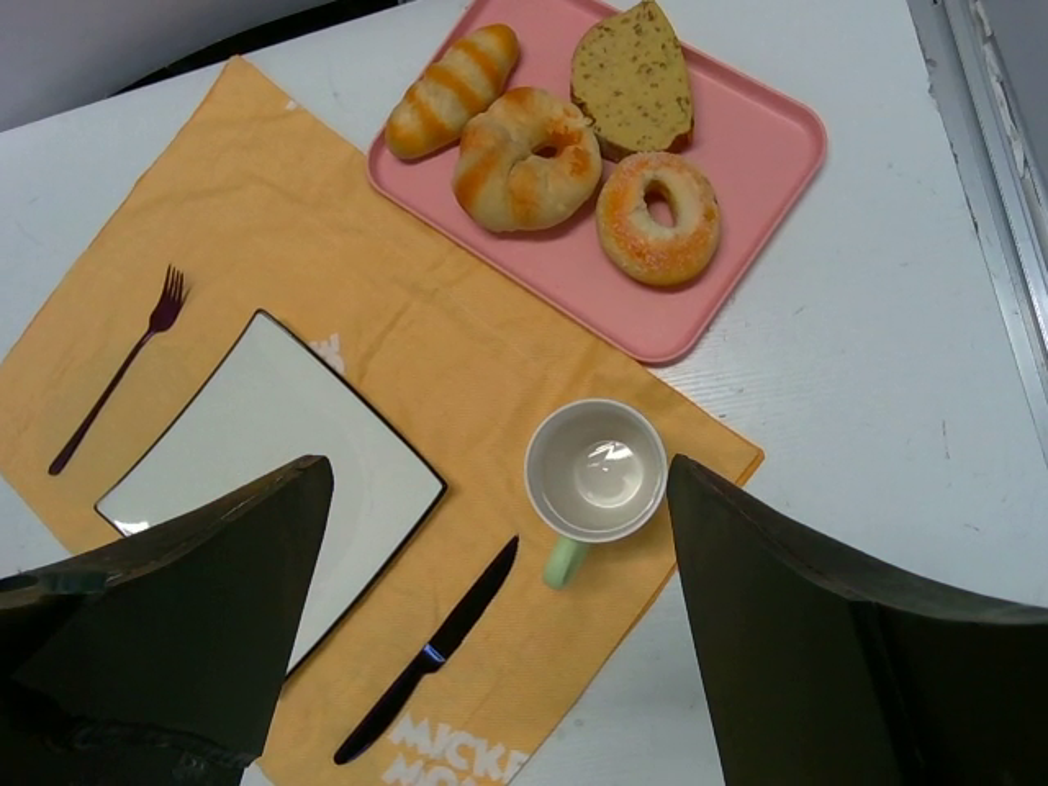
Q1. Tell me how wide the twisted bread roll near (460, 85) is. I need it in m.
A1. 0.052 metres.

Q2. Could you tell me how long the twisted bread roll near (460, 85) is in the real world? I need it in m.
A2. 0.132 metres.

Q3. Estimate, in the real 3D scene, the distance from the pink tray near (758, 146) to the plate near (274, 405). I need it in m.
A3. 0.419 metres.

